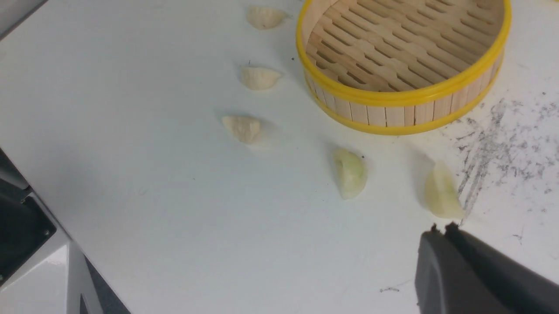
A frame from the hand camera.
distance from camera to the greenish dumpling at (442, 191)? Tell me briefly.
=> Along the camera's viewing axis, the greenish dumpling at (442, 191) is 36.5 centimetres out.
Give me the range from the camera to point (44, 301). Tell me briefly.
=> Measured from the camera, point (44, 301) is 48.4 centimetres away.
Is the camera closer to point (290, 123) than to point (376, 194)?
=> No
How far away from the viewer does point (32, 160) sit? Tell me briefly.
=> Relative to the camera, point (32, 160) sits at a depth of 57.1 centimetres.
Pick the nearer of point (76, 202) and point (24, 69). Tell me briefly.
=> Of point (76, 202) and point (24, 69), the lower depth value goes to point (76, 202).
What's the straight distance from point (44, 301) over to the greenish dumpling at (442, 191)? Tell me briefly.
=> The greenish dumpling at (442, 191) lies at a distance from point (44, 301) of about 47.6 centimetres.
